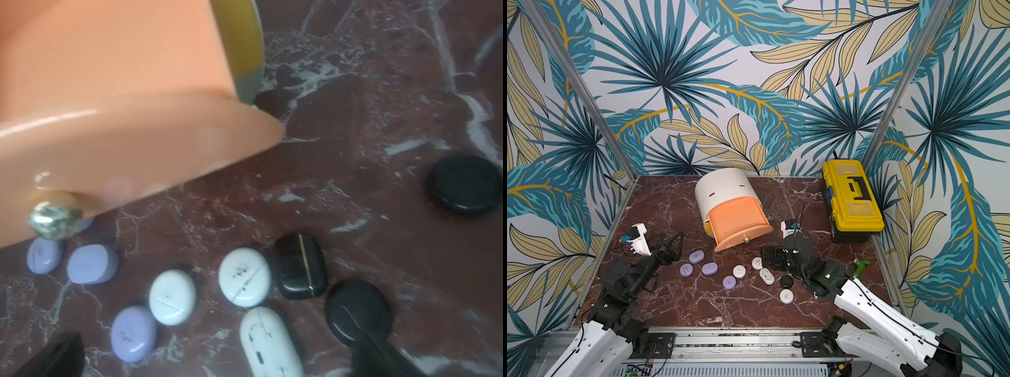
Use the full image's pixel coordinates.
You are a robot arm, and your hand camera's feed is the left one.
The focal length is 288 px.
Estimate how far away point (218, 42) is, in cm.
12.9
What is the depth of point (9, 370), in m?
0.36
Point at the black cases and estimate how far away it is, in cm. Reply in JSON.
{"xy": [464, 184], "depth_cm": 23.0}
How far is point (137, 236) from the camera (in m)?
0.35
